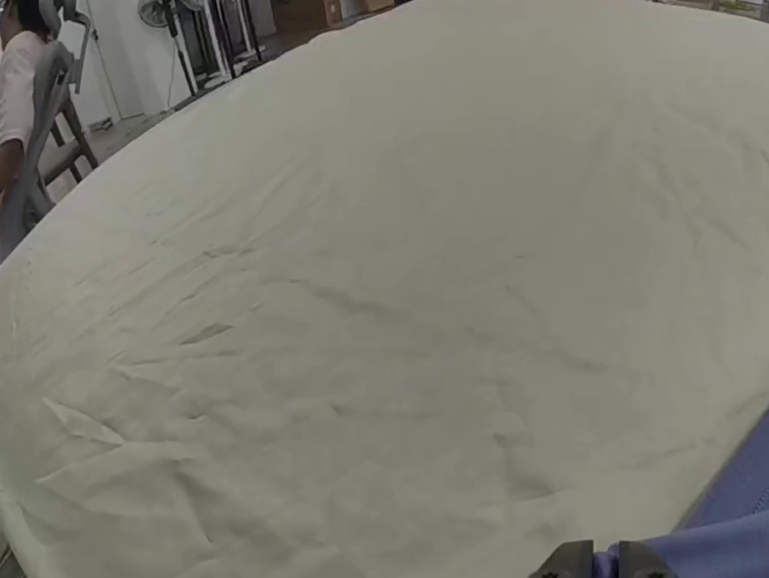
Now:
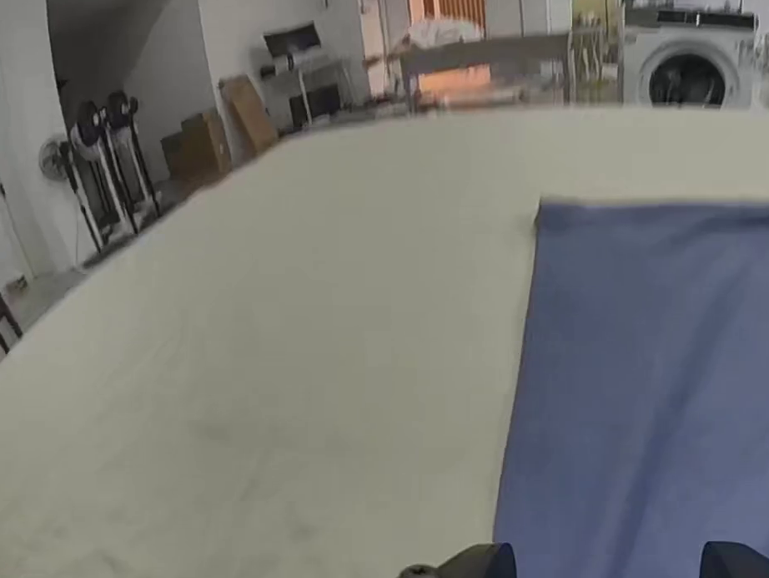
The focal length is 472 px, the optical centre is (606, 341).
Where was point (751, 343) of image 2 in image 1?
out of view
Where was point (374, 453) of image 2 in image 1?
[620, 378]
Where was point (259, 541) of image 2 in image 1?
[439, 489]
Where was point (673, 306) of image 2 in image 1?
out of view
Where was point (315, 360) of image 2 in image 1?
[509, 232]
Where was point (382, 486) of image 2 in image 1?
[637, 430]
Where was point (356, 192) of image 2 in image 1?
[523, 53]
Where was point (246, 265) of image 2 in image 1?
[391, 107]
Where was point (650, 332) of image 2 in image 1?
out of view
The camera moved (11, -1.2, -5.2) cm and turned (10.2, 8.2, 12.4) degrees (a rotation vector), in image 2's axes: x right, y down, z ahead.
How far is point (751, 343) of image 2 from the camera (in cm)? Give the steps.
Same point in image 1: out of view, so can't triangulate
Depth ≈ 29.7 cm
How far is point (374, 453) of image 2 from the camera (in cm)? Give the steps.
Same point in image 1: (620, 378)
Lens distortion: too large to triangulate
Depth ≈ 22.9 cm
